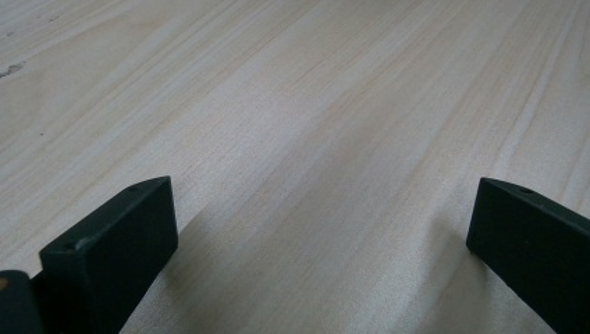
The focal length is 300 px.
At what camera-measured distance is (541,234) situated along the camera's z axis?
0.067 meters

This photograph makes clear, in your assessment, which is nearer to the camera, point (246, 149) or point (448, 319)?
point (448, 319)

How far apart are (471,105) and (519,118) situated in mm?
20

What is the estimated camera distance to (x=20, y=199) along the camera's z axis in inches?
4.28

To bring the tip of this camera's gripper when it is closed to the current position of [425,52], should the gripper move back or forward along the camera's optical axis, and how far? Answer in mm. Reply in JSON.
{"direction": "forward", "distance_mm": 28}

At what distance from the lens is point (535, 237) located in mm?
69

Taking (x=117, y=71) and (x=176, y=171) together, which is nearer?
(x=176, y=171)

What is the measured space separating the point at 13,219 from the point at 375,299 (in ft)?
0.416

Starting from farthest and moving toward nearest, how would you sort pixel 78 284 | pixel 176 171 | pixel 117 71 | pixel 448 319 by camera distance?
pixel 117 71
pixel 176 171
pixel 448 319
pixel 78 284

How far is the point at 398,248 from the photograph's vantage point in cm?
10.2

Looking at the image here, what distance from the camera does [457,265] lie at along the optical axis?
9.9cm

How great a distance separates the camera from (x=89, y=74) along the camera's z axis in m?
0.135

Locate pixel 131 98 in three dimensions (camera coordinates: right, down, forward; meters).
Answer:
(-0.070, -0.030, 0.129)

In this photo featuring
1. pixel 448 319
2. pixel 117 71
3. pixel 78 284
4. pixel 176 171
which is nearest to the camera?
pixel 78 284

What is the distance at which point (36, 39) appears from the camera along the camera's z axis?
14.5 centimetres

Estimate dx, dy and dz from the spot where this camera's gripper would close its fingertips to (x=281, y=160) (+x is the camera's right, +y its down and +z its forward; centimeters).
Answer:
(-1.5, -1.0, 0.3)

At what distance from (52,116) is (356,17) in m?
0.146

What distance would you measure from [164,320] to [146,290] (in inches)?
1.08

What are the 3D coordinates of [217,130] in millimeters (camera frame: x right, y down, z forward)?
(-31, -15, 122)

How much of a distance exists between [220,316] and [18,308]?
56 mm

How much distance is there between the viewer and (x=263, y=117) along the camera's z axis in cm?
12.5

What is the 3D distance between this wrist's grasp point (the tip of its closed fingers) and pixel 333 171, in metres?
0.007

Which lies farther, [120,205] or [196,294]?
[196,294]

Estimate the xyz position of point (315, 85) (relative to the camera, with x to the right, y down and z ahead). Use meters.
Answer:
(0.009, -0.036, 0.132)

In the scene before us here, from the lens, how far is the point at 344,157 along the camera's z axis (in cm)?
11.7

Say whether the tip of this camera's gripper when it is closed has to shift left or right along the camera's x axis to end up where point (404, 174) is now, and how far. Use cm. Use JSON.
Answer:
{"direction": "right", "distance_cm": 3.1}

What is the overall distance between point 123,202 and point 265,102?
7.4 cm
